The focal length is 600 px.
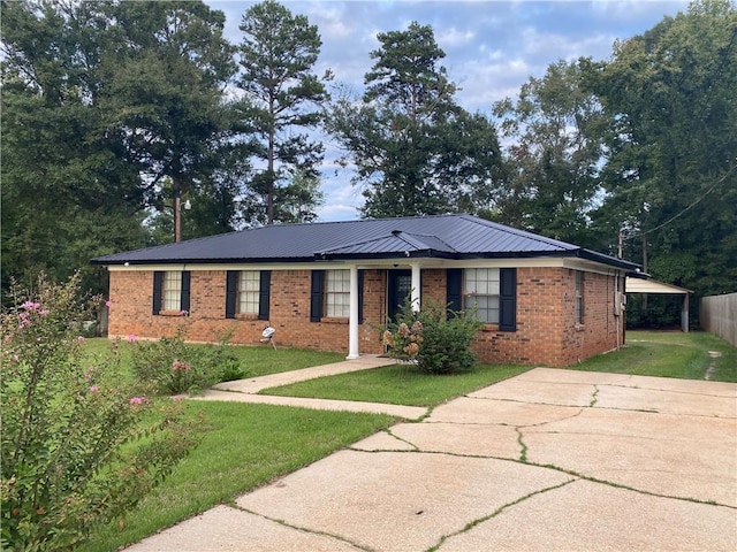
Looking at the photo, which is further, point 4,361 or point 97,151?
point 97,151

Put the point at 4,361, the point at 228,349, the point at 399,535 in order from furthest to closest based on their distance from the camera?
the point at 228,349, the point at 399,535, the point at 4,361

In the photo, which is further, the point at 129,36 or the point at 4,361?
the point at 129,36

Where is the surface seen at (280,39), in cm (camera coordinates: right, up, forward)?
(-519, 1393, 3534)

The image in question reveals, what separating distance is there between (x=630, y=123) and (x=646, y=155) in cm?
297

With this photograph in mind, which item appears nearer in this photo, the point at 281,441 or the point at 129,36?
the point at 281,441

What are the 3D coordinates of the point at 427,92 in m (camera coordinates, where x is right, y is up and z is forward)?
(3.57, 11.04, 36.09)

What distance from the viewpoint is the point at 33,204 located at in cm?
2967

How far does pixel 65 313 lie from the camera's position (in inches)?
128

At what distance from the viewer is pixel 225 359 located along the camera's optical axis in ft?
33.8

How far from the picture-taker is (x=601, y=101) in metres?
35.9

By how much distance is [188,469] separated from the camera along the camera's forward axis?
507 cm

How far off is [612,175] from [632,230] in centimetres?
376

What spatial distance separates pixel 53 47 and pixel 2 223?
903 centimetres

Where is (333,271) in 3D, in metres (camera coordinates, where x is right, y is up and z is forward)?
(-0.91, 0.10, 15.61)

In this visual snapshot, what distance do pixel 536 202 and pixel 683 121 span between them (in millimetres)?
9010

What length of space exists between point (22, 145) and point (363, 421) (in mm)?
26732

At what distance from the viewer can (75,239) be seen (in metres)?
28.0

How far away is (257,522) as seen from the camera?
3955 millimetres

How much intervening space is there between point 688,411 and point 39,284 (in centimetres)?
773

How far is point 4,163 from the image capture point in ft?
89.3

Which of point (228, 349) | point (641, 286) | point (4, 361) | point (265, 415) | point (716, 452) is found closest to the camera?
point (4, 361)

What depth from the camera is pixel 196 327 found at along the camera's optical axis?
1764 centimetres
